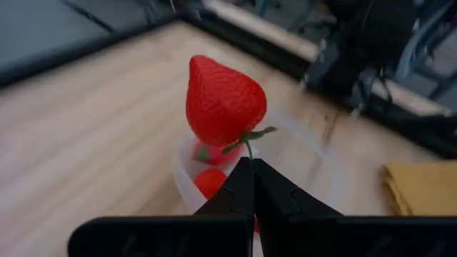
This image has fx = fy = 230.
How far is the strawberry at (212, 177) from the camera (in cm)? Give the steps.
Actual size ≈ 3.0 cm
Edges: (200, 190), (220, 170)
Size in pixels = √((220 - 200)² + (190 - 170)²) = 28 px
Depth = focal length × actual size / size in pixels = 230 × 3.0 / 28 = 24.6 cm
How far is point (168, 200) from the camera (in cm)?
25.5
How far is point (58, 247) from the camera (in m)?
0.206
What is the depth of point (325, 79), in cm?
44.0
